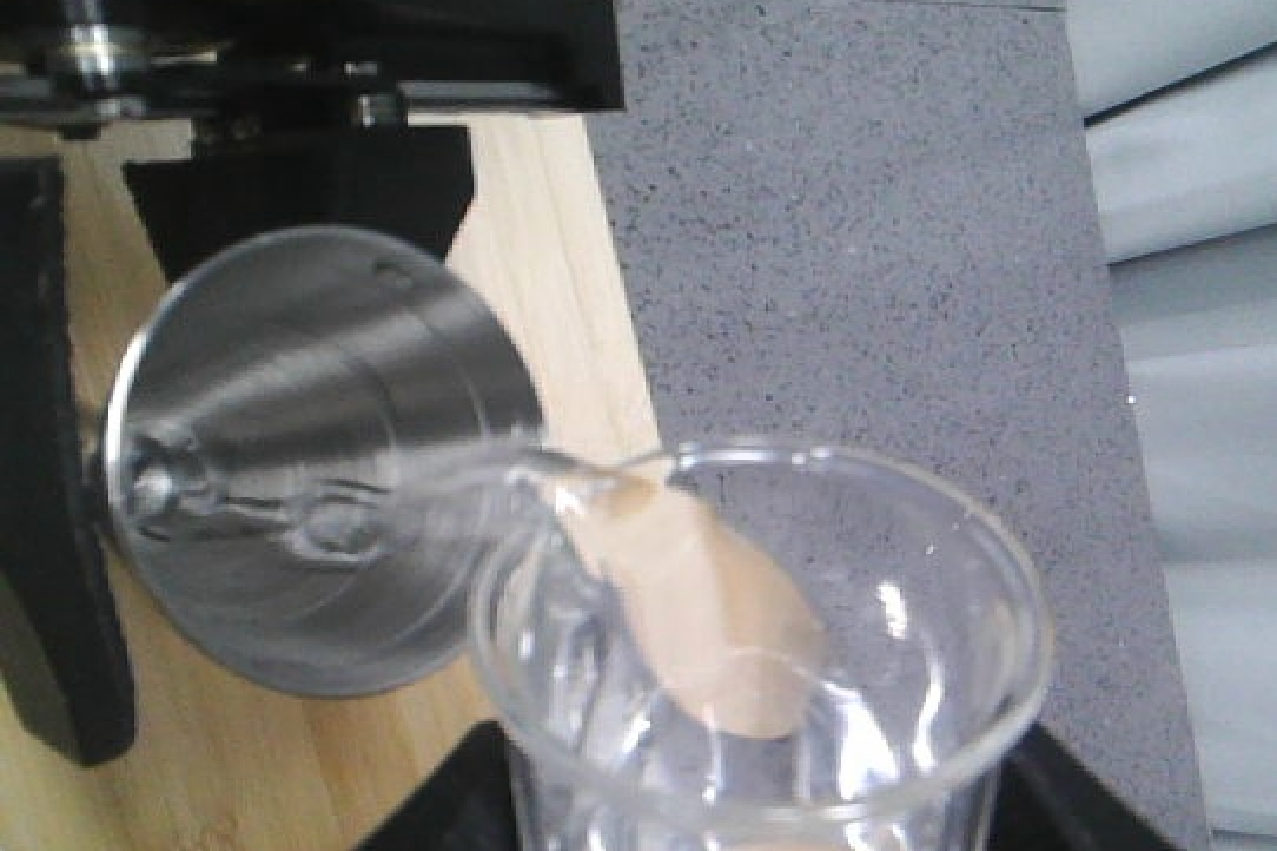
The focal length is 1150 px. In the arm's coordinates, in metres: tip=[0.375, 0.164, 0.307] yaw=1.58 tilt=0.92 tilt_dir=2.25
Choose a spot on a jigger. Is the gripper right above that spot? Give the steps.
Jigger: pixel (316, 371)
Spot straight below the gripper: (769, 803)
Offset right in the image ≈ -0.033 m
Offset up in the image ≈ 0.046 m
Image right, in the arm's axes = (cos(yaw), sin(yaw)) = (cos(1.58), sin(1.58)) = (-0.009, 1.000)
Image up, in the arm's axes = (-sin(yaw), cos(yaw)) = (-1.000, -0.009)
Move = offset right * image right + offset up * image up = -0.033 * (-0.009, 1.000) + 0.046 * (-1.000, -0.009) = (-0.046, -0.033) m
New position = tip + move = (0.375, 0.164) + (-0.046, -0.033) = (0.329, 0.131) m
Distance to move = sqrt((-0.046)^2 + (-0.033)^2) = 0.057 m
Lined up (within 0.02 m)? 0.057 >= 0.02, so no
